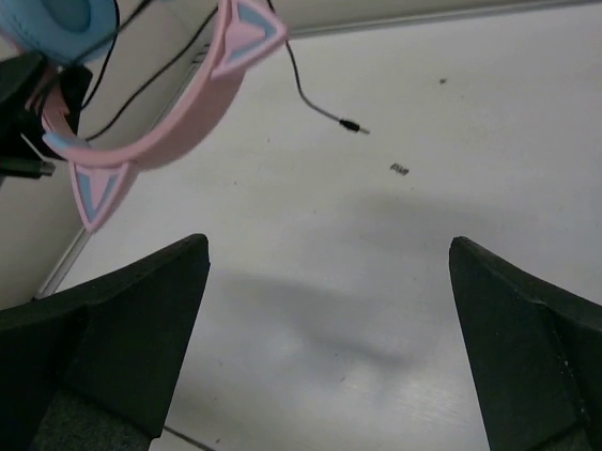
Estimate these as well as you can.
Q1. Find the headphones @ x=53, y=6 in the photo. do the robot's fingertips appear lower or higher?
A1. lower

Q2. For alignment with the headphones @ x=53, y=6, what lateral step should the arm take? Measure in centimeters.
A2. left by 19.1 centimetres

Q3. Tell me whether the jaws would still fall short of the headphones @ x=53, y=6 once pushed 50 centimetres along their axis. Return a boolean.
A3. false

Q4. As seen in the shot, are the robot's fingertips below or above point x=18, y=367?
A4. above

